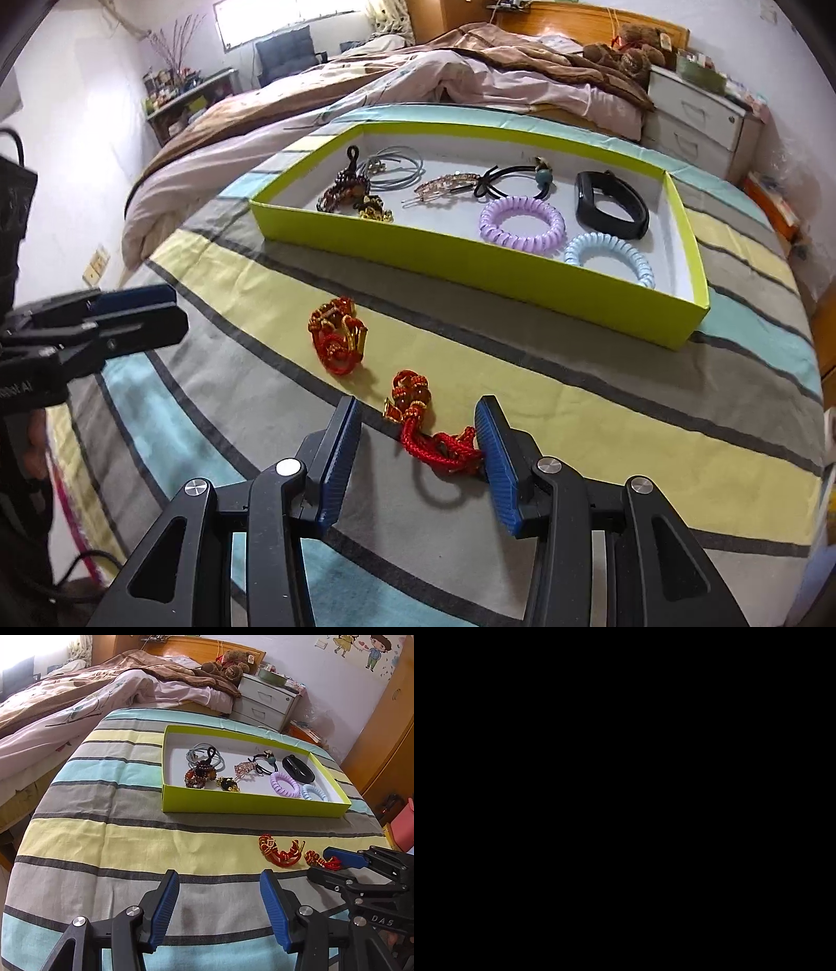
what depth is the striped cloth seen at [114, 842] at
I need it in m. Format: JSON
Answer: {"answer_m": 0.152}
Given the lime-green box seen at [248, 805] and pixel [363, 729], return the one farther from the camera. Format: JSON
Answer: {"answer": "pixel [363, 729]"}
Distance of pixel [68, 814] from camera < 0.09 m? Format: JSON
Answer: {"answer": false}
